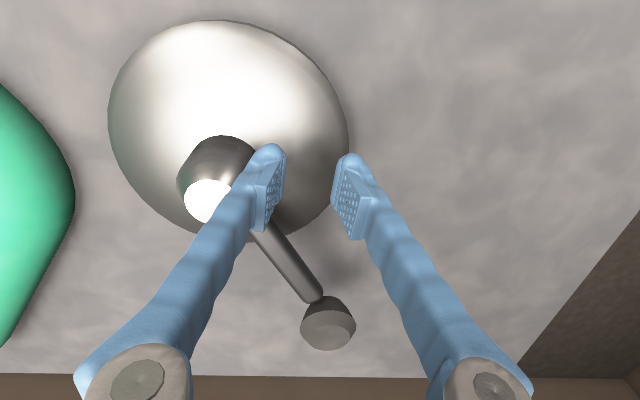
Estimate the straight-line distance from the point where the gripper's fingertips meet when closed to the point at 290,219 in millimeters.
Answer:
65

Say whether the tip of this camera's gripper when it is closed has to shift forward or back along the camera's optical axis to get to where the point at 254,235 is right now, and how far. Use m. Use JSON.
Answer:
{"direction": "forward", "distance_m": 0.024}

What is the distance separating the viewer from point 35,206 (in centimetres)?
20.6

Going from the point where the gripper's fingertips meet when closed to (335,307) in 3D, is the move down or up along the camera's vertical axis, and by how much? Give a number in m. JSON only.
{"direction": "down", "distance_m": 0.094}

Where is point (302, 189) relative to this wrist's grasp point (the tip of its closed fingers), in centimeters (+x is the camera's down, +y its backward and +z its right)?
(0.6, -4.0, -0.6)

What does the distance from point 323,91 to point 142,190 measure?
139 millimetres

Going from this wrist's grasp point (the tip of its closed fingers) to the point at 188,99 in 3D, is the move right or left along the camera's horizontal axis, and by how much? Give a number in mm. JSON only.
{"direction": "left", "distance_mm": 68}

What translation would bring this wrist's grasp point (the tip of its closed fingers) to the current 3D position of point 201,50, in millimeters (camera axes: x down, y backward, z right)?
(-67, 6, -58)

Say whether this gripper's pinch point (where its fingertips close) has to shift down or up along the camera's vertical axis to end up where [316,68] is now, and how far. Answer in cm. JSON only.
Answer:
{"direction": "up", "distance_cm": 6.3}

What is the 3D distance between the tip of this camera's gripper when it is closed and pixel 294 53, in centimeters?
7.0

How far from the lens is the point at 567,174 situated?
0.816ft

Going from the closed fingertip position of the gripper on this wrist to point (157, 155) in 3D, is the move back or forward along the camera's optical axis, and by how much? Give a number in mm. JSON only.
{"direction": "forward", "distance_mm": 19}

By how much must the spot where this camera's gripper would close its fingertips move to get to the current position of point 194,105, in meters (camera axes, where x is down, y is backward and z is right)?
(-0.040, -0.003, -0.065)

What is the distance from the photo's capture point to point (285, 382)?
182.0cm

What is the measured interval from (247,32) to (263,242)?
0.401 feet

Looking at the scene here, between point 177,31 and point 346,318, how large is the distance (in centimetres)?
21.2

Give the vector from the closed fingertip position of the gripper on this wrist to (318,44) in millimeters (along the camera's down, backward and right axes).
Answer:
(-80, -14, 5)

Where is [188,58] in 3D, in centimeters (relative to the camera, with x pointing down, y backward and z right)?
(-7.7, -17.2, -7.1)

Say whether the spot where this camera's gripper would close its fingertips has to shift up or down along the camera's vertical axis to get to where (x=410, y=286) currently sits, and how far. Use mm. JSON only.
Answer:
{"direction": "down", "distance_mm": 43}

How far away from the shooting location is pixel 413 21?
0.186 meters
